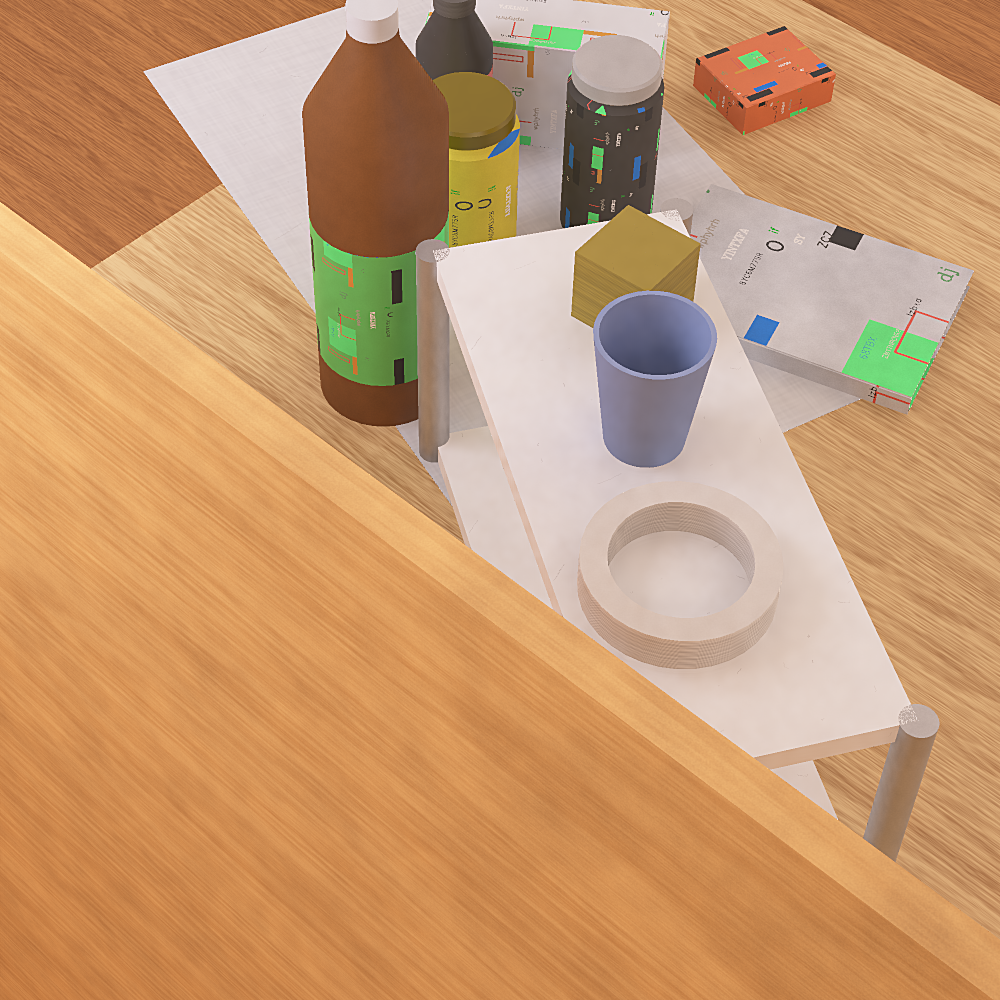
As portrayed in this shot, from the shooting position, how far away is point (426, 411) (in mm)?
1346

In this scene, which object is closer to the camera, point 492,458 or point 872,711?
point 872,711

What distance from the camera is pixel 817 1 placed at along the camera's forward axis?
2.869 m

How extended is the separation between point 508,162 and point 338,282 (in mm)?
170

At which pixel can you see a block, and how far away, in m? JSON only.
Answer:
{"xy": [632, 263], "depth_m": 1.173}

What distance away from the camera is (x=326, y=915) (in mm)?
1110

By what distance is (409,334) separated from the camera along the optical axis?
4.400 ft

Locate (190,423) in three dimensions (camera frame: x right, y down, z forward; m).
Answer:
(-0.129, -0.032, 0.871)

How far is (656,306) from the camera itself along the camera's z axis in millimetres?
1120

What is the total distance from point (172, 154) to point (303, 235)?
3.863ft

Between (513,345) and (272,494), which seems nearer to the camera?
(272,494)

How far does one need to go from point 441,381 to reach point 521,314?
4.85 inches

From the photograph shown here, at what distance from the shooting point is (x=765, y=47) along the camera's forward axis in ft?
5.339

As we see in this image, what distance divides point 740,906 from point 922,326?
0.755m

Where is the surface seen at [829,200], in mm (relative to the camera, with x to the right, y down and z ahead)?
(246, -223, 1557)

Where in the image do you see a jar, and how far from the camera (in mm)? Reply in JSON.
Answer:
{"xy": [611, 130], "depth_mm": 1424}

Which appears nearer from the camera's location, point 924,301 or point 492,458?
point 492,458

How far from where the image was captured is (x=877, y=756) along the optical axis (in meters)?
1.241

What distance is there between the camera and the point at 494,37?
4.995ft
